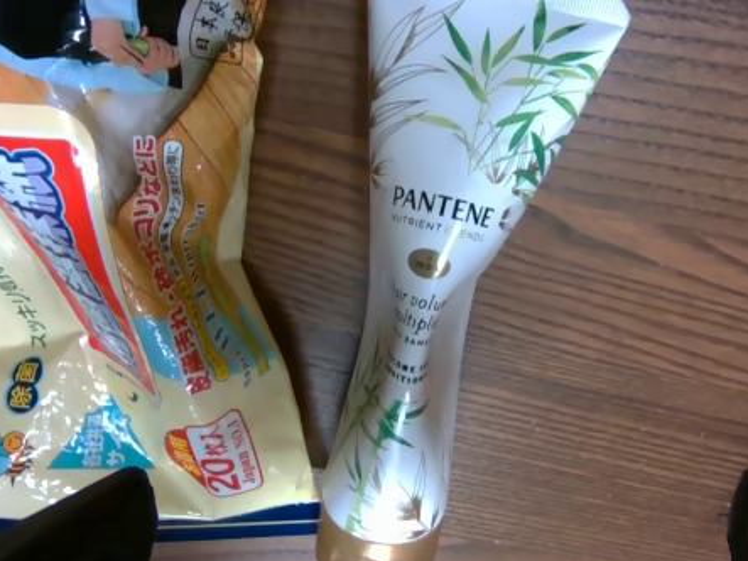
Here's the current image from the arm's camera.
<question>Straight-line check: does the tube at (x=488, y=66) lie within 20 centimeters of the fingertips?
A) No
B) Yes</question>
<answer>B</answer>
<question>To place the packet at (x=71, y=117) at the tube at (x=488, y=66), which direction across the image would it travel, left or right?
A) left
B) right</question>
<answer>B</answer>
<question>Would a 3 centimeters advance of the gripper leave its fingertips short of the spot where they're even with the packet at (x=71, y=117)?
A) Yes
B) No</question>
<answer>A</answer>
